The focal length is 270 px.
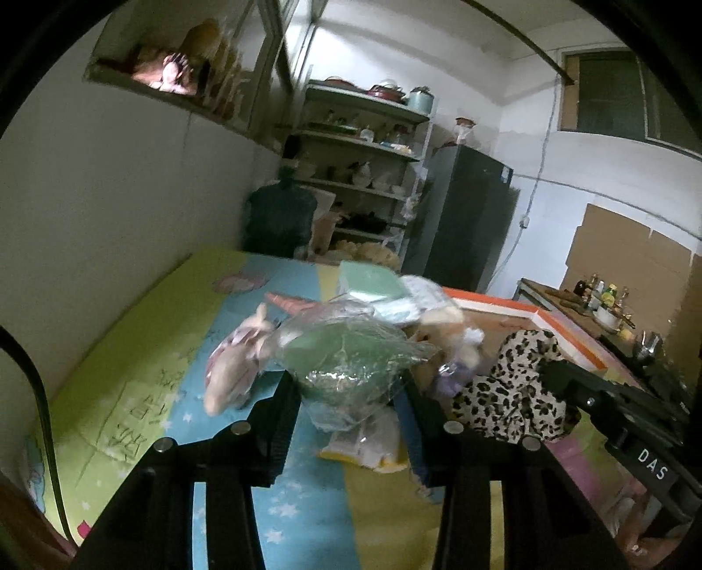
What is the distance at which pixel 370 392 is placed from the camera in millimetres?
106

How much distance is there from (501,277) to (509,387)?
90.86 inches

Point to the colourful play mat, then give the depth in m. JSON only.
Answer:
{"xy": [132, 373], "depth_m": 0.171}

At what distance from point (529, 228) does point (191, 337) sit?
2.31 metres

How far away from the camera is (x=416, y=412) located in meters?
0.09

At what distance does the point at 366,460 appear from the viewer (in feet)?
0.51

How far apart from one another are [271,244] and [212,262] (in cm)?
59.7

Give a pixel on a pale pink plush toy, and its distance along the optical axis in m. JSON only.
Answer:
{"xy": [233, 373], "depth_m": 0.150}

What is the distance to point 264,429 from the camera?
78 mm

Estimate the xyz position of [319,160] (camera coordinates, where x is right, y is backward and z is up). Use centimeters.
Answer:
(-23.0, -192.7, 116.2)

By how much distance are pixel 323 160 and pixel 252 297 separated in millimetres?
1972

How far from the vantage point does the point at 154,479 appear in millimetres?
47

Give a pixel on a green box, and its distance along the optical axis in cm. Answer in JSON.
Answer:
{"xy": [373, 279], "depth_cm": 29.1}

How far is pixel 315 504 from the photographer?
0.13 meters

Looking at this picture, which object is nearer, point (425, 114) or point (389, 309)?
point (389, 309)

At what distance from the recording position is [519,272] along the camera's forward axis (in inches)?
73.69

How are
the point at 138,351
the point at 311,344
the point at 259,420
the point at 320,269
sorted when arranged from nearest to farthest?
the point at 259,420
the point at 311,344
the point at 138,351
the point at 320,269

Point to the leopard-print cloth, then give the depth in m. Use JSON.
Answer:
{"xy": [513, 386], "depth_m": 0.153}

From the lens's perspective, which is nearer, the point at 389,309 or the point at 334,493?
the point at 334,493

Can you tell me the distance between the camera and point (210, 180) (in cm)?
46.6

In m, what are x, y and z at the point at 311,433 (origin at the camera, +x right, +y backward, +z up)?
(-0.026, -0.179, -0.093)
